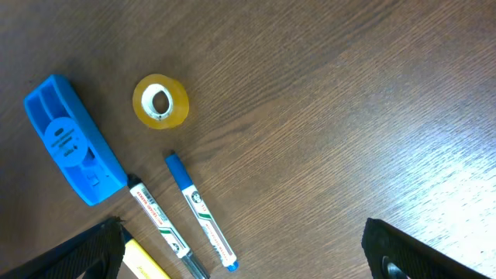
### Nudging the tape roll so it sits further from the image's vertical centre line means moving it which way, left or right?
Left

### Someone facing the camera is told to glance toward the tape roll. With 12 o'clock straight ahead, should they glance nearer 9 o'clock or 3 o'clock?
3 o'clock

